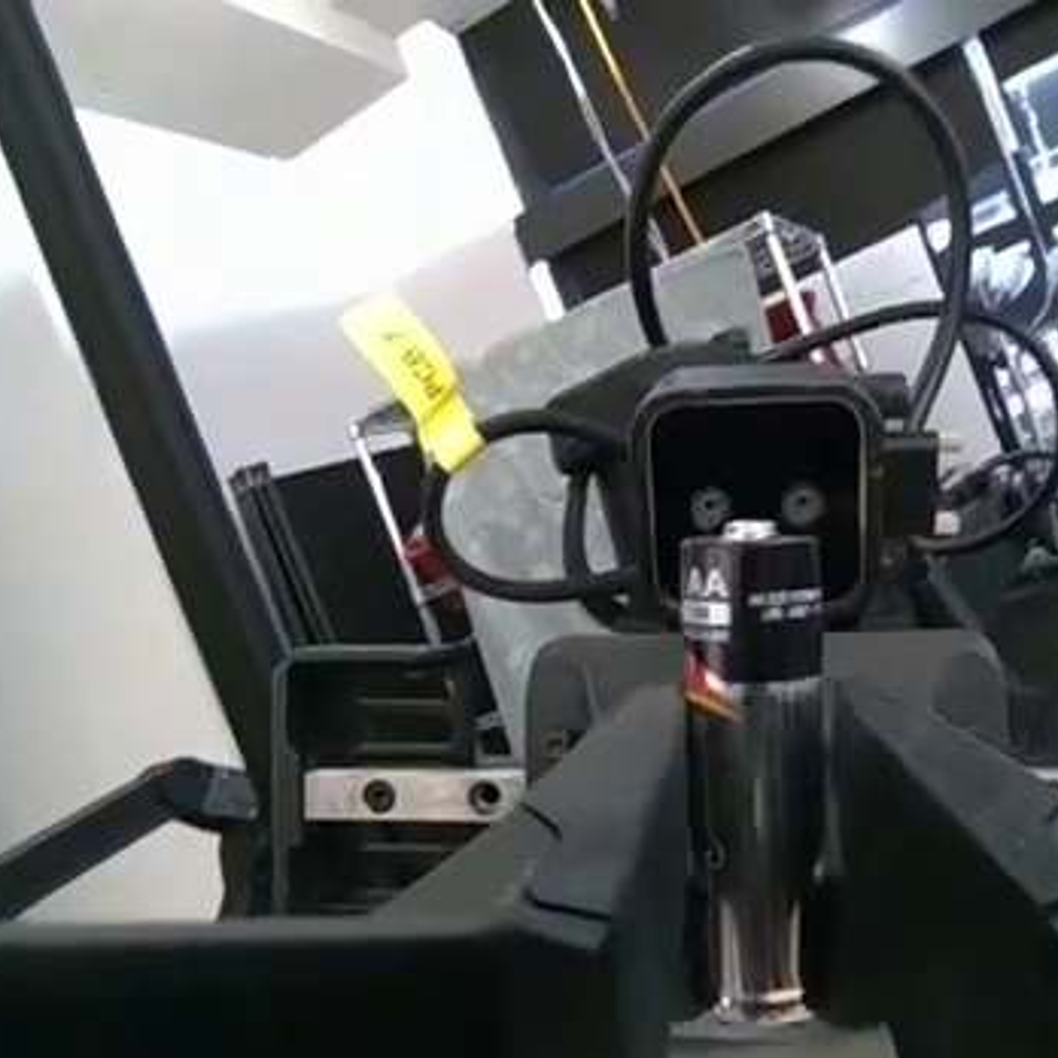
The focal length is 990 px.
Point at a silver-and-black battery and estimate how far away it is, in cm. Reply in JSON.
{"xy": [752, 567], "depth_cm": 9.8}
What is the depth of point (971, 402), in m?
2.866
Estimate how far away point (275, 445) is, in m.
3.071
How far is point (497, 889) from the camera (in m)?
0.061
